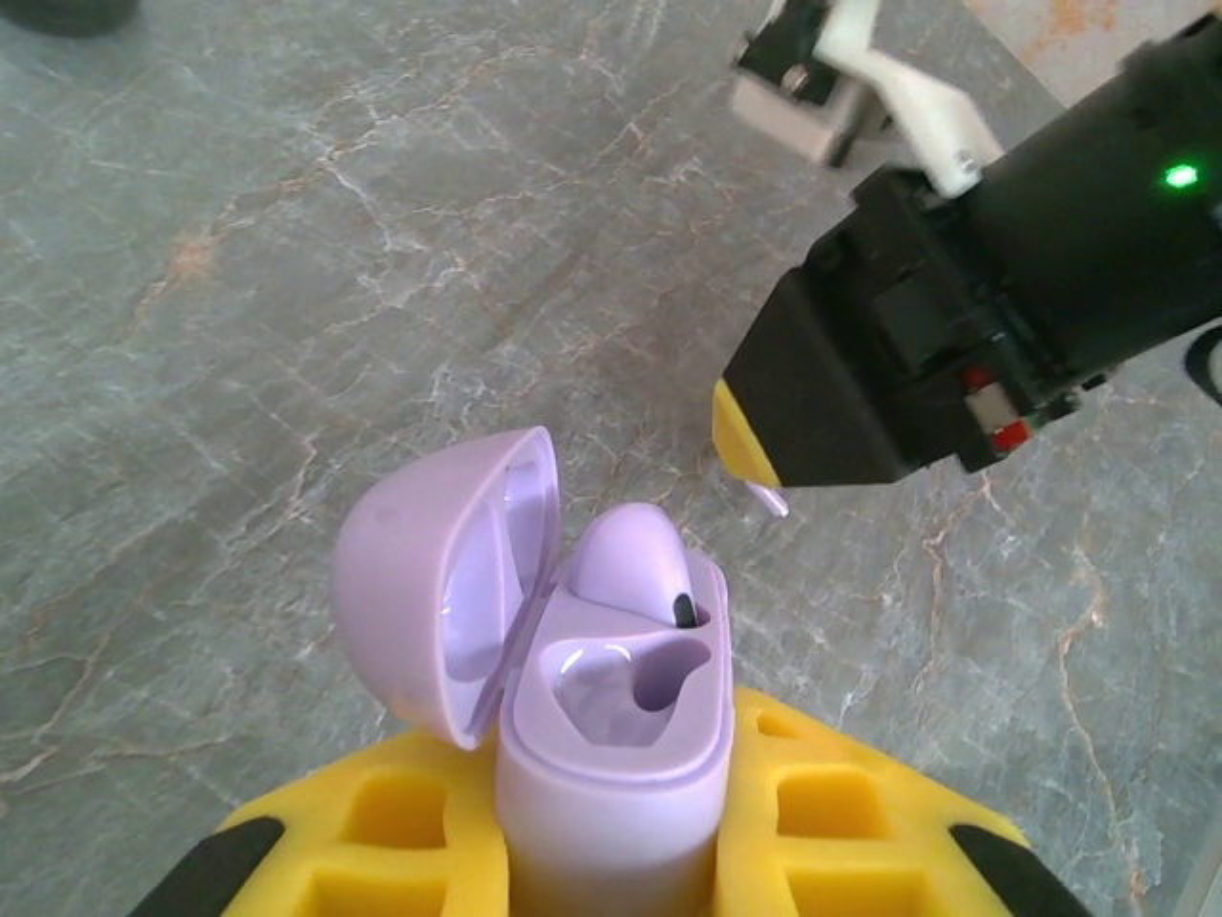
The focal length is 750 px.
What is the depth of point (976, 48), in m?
0.510
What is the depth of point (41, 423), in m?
0.196
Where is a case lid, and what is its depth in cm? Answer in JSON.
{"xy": [447, 549], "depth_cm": 6.2}
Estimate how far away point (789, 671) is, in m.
0.243
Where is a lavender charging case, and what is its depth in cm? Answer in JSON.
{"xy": [600, 677], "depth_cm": 7.3}
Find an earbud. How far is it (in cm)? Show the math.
Location: (631, 558)
Opposite edges: (578, 540), (688, 573)
Span in pixels = sqrt((688 - 578)^2 + (573 - 540)^2) = 115 px
Real span ≈ 1.3 cm
Depth = focal length * real span / span in pixels = 750 * 1.3 / 115 = 8.5 cm
